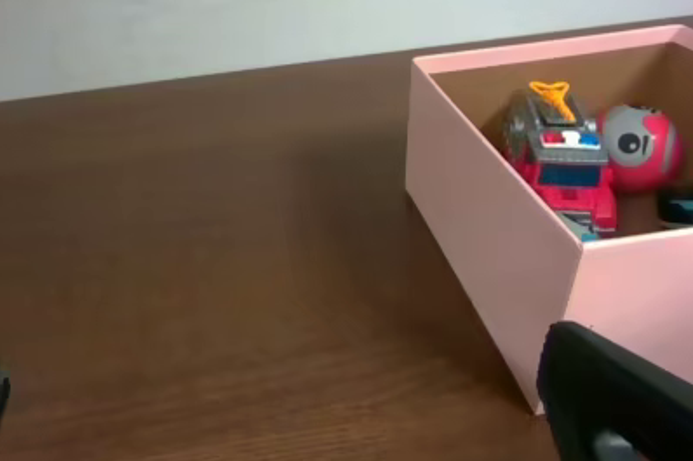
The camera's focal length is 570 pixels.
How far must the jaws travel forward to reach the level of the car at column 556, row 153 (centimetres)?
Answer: ~21.5 cm.
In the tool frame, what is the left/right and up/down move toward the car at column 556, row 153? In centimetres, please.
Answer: 15.8 cm to the right, then 6.7 cm down.
